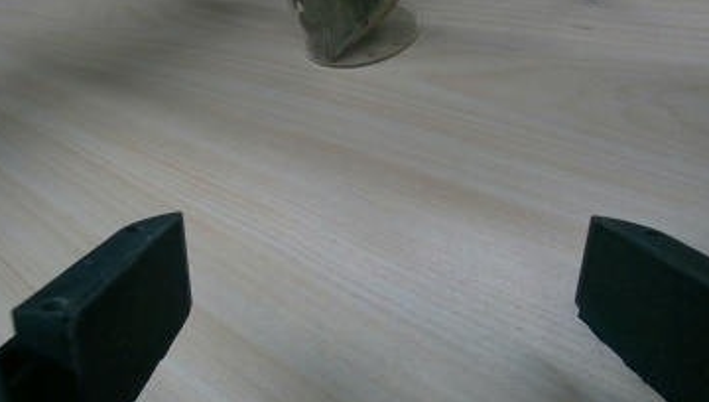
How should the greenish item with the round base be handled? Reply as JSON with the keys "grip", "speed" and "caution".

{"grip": "gentle", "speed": "slow", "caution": "keep it upright and avoid squeezing hard, as it may be fragile"}

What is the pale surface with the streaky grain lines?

A wood-grain tabletop

Work out whether the leaf jar located at (351, 14) or the surface at (522, 347) is the more distant one.

The leaf jar located at (351, 14)

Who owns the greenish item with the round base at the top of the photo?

The photo doesn't show who owns it, so I can't tell.

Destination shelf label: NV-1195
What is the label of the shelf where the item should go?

The item should go to the shelf labelled NV-1195.

